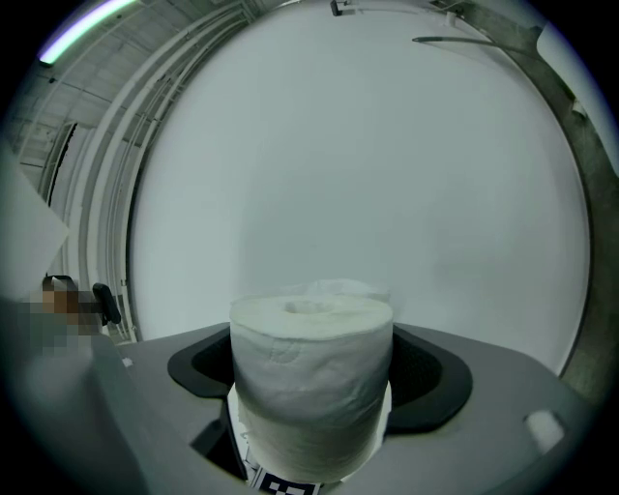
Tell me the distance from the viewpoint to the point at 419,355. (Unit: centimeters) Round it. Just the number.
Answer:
4
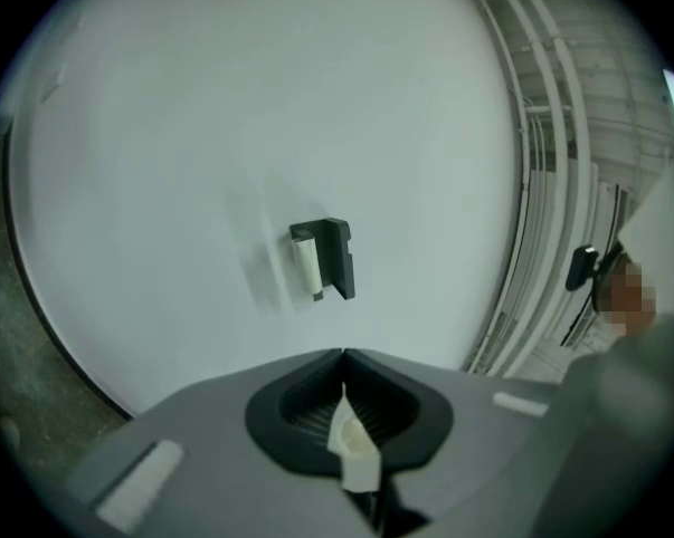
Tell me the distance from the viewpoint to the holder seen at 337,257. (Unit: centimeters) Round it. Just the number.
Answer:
35
